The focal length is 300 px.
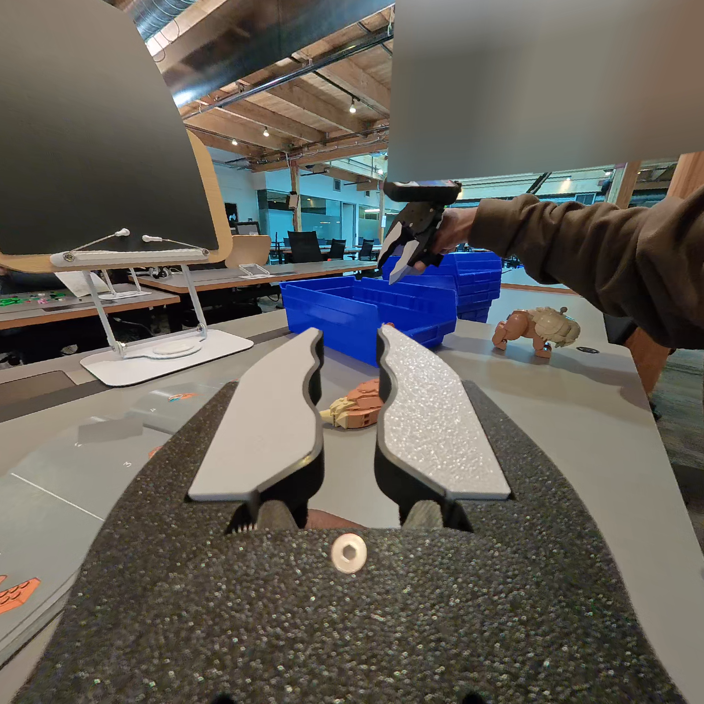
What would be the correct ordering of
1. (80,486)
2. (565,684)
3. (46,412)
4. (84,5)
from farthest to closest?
(84,5)
(46,412)
(80,486)
(565,684)

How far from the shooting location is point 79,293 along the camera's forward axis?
1563 millimetres

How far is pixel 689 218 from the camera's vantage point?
34.2cm

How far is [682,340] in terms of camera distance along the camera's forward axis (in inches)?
15.50

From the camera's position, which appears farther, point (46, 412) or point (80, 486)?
point (46, 412)

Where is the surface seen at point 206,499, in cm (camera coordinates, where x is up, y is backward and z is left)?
(-3.1, -6.2, 3.0)

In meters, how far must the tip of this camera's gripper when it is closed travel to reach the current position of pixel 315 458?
0.081

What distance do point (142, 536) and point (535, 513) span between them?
0.250 feet

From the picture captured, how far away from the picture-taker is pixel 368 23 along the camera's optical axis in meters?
3.310

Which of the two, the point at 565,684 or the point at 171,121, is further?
the point at 171,121

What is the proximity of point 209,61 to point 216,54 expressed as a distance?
14.6 cm

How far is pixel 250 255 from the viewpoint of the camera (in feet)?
6.874

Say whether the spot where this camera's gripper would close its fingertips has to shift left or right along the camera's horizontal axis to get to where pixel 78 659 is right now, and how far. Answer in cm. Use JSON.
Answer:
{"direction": "left", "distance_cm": 3.8}

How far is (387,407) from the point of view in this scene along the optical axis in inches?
3.33

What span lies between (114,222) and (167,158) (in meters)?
0.155

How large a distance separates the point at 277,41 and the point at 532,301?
2879 mm

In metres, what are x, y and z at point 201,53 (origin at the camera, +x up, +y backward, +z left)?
(3.014, -2.981, 1.523)

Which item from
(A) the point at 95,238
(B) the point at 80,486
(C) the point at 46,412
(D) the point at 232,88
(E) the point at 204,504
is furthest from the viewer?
(D) the point at 232,88

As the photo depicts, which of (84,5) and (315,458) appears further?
(84,5)

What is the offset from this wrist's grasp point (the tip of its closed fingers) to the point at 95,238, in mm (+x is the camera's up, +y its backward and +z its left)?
(155, -282, 370)

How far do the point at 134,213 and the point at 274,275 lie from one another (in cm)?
170.4

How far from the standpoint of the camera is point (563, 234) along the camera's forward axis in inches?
17.43

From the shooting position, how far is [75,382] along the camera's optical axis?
1.323ft

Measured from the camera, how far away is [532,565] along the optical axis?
0.052 m

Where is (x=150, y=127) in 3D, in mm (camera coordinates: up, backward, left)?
(375, -494, 336)

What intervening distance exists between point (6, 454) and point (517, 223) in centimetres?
67.5

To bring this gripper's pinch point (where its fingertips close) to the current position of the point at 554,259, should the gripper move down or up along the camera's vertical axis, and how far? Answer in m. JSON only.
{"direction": "up", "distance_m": 0.135}
